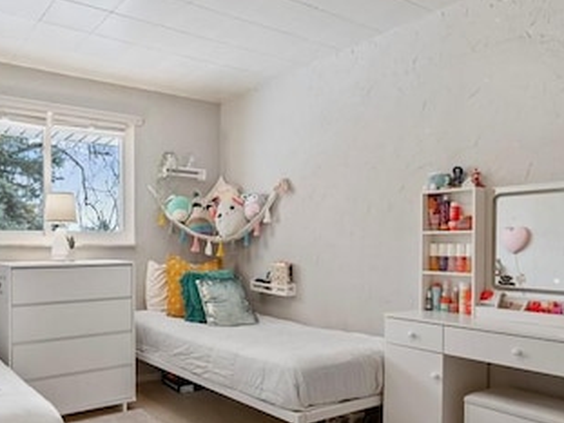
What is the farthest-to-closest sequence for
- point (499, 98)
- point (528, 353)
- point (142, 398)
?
point (142, 398), point (499, 98), point (528, 353)

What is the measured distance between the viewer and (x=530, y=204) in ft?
9.22

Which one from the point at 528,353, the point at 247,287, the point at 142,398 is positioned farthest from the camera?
the point at 247,287

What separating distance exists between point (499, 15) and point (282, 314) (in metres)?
2.34

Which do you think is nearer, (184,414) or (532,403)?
(532,403)

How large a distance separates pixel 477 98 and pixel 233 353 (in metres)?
1.89

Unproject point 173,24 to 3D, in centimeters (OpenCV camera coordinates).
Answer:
(-67, -111, 305)

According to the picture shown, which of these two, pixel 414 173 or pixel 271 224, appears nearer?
pixel 414 173

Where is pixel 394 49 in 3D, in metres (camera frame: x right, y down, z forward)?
(0.64, -0.97, 3.39)

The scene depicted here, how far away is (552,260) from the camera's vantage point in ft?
8.98

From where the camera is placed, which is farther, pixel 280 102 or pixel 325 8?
pixel 280 102

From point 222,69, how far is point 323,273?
1.68 m

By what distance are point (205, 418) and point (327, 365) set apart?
110 cm

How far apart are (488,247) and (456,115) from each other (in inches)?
29.5

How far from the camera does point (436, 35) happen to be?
3213mm

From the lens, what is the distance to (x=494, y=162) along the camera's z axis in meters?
2.96

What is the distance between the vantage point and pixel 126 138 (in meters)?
4.03

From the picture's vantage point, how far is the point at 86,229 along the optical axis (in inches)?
149

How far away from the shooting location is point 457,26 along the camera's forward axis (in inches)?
123

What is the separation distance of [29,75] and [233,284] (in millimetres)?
2149

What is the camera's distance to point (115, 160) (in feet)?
13.2

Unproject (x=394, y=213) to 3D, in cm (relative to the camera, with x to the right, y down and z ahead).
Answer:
(65, 2, 335)

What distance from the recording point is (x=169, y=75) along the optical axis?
390 cm
